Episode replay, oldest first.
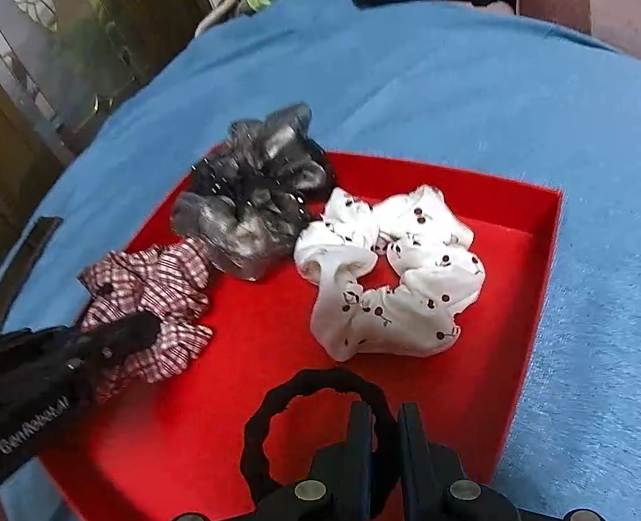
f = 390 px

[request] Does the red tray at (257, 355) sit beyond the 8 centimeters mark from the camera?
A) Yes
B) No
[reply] A)
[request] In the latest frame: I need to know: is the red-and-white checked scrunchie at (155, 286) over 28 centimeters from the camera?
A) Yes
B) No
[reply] B)
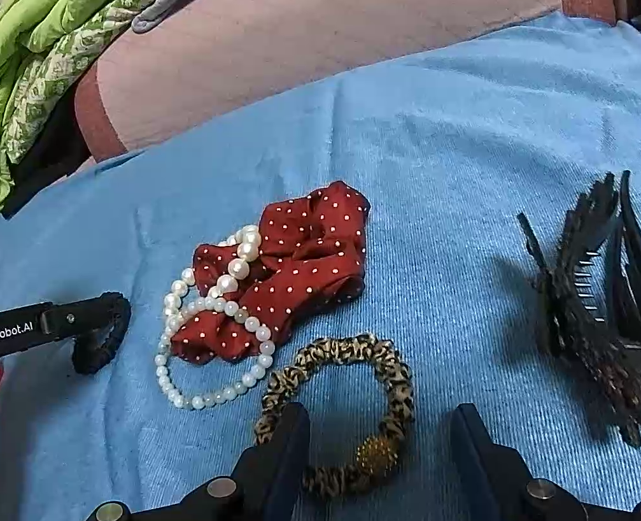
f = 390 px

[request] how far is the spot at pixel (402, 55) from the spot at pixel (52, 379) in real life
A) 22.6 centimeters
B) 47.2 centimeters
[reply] B)
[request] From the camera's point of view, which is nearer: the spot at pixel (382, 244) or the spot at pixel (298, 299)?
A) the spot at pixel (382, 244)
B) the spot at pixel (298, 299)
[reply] B)
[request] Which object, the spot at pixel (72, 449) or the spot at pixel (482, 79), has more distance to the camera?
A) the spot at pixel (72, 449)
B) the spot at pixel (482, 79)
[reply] B)
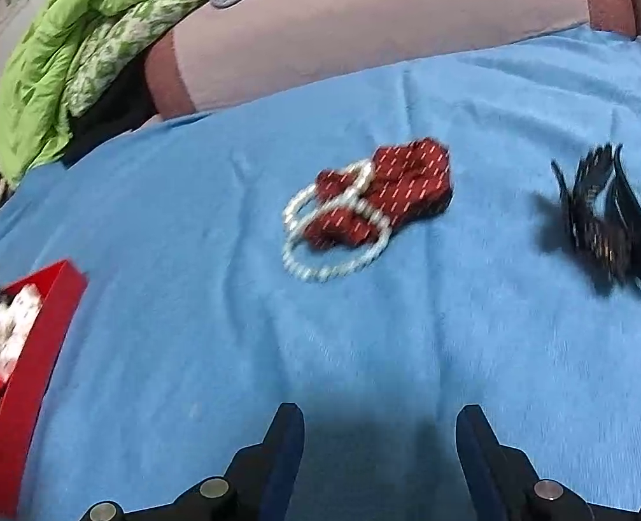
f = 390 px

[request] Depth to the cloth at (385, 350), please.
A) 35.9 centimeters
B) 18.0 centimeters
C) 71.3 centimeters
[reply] B)
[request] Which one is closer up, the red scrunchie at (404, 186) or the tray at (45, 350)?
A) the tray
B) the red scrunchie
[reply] B)
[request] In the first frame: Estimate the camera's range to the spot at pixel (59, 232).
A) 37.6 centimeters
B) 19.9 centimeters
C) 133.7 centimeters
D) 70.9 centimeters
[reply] A)
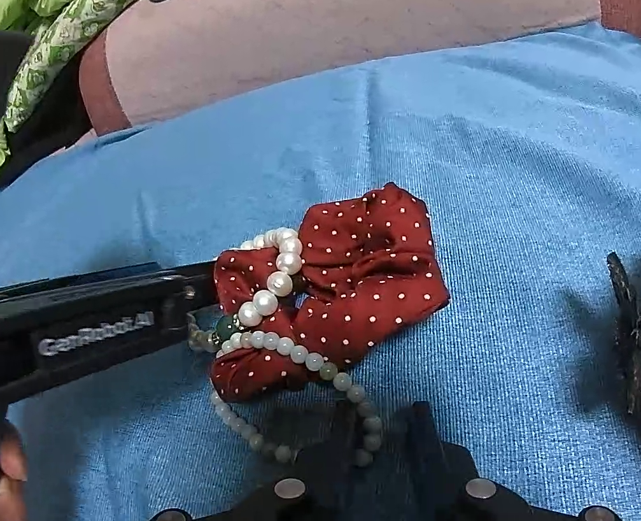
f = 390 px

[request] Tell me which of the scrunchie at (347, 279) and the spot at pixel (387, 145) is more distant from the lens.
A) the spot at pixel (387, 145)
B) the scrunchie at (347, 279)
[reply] A)
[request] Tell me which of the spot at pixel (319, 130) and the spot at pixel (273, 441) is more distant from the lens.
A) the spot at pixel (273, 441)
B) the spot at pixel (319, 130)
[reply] B)
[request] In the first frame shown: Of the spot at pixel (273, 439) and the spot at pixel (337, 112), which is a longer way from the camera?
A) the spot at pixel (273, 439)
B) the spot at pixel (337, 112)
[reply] B)
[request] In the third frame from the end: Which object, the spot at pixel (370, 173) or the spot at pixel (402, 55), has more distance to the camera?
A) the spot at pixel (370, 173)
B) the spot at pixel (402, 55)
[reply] B)
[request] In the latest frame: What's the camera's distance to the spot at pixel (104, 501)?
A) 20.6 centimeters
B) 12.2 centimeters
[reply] B)
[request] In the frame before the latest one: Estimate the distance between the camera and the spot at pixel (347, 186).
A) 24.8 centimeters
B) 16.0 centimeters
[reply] A)
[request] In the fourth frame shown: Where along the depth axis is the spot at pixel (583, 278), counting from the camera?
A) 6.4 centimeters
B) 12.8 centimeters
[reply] B)
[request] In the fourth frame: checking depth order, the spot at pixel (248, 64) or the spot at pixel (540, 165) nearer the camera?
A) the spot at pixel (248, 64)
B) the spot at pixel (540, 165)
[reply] B)
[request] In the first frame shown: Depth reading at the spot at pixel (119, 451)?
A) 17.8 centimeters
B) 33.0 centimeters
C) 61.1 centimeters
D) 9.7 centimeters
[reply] A)
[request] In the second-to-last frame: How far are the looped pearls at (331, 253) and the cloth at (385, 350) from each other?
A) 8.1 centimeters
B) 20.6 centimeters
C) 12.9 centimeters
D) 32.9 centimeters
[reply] A)
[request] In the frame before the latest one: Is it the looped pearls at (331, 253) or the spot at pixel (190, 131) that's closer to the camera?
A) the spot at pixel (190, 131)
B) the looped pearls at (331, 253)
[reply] B)
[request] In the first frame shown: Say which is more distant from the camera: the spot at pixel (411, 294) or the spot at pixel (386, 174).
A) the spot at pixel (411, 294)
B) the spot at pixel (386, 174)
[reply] B)
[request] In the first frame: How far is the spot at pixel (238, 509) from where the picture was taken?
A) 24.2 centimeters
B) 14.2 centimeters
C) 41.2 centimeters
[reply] B)
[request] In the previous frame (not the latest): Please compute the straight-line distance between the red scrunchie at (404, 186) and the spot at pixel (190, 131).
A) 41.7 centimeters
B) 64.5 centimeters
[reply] A)
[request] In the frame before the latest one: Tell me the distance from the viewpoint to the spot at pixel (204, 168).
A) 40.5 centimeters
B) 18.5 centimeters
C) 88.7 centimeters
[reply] A)
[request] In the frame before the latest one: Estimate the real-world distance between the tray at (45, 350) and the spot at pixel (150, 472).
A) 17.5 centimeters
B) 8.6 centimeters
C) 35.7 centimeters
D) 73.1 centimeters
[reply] A)
